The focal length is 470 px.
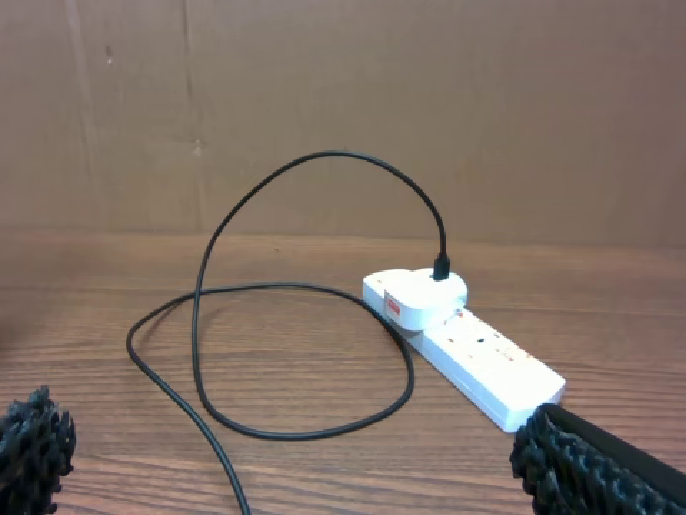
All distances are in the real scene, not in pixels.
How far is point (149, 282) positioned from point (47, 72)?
0.300 meters

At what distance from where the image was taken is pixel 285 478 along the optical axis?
29.5 centimetres

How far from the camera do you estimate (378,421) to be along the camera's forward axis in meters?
0.342

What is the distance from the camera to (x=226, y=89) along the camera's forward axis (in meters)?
0.554

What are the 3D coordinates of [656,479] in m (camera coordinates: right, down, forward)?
(0.043, 0.031, 0.068)

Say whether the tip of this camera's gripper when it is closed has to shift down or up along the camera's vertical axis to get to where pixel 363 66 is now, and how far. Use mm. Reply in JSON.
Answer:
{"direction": "up", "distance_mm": 258}

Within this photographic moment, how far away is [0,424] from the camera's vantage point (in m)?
0.073

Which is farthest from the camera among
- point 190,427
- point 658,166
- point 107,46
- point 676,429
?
point 658,166

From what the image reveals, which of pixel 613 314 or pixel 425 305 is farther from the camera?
pixel 613 314

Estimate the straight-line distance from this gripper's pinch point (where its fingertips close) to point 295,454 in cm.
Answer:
24.1

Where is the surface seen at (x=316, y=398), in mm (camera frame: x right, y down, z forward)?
(-21, 109, 360)

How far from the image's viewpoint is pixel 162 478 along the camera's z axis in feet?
0.942

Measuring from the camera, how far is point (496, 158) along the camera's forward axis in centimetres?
59.3

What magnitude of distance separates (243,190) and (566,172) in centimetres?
41.2

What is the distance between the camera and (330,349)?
416 mm

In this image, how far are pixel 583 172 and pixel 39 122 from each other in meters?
0.698

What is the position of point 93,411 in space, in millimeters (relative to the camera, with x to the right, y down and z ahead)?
(-187, 116, 333)

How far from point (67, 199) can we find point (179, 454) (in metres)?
0.463

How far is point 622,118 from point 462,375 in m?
0.404

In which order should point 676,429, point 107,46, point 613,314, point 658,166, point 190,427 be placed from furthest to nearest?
1. point 658,166
2. point 107,46
3. point 613,314
4. point 676,429
5. point 190,427

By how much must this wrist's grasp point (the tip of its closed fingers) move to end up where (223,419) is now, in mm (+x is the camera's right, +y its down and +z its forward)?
(-79, 84, 236)

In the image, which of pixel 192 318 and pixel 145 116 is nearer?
pixel 192 318

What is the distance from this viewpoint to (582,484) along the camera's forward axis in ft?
0.272

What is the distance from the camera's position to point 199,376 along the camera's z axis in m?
0.368

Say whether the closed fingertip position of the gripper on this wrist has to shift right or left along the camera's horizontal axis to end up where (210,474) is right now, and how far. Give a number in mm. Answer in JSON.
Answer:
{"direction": "left", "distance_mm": 78}

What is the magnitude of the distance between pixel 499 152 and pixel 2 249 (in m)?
0.645
